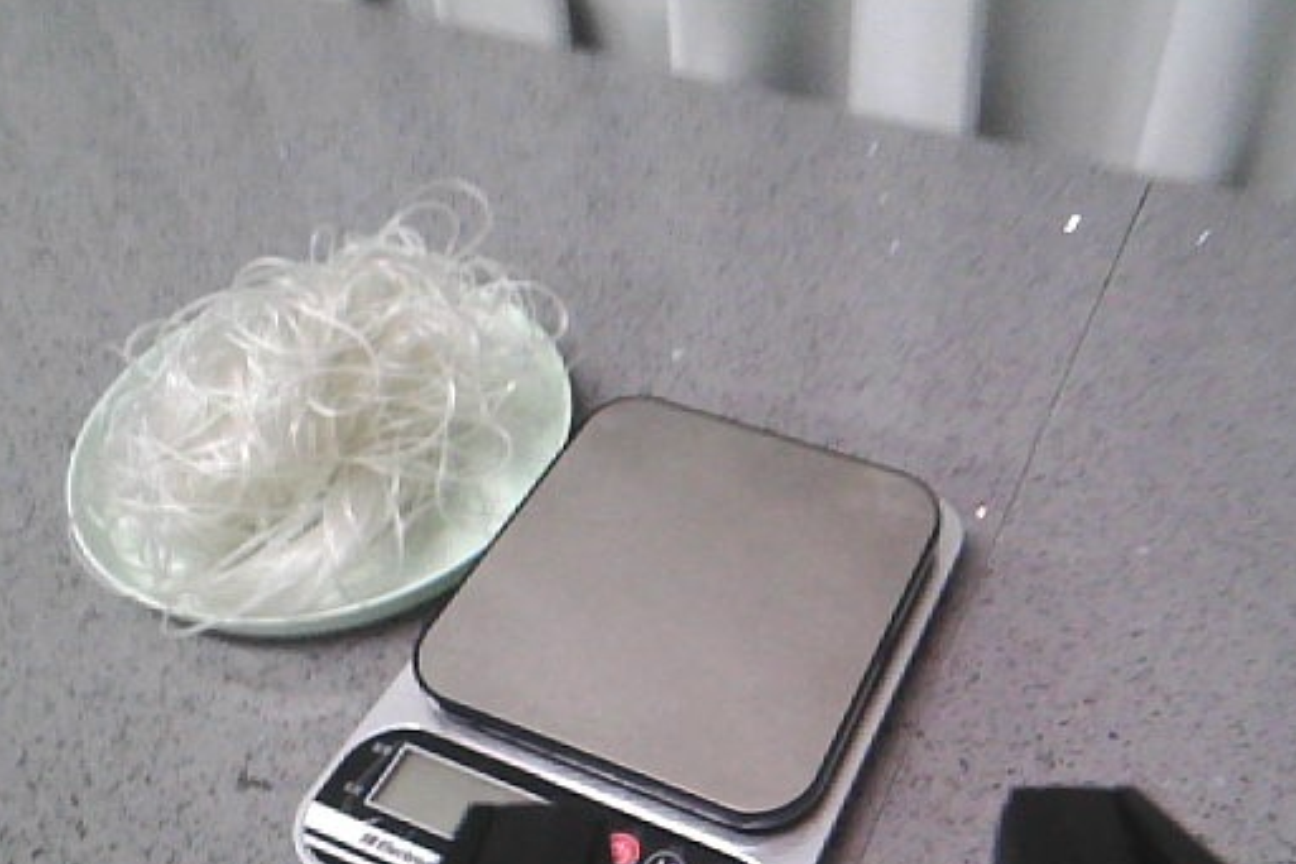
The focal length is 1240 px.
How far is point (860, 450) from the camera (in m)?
0.489
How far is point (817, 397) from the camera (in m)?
0.508
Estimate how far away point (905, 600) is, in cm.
40.0
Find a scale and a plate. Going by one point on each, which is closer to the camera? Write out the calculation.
Scale: pixel (673, 653), depth ≈ 38.5 cm
Plate: pixel (443, 546), depth ≈ 43.2 cm
Compare the depths: 38.5 < 43.2
Answer: scale
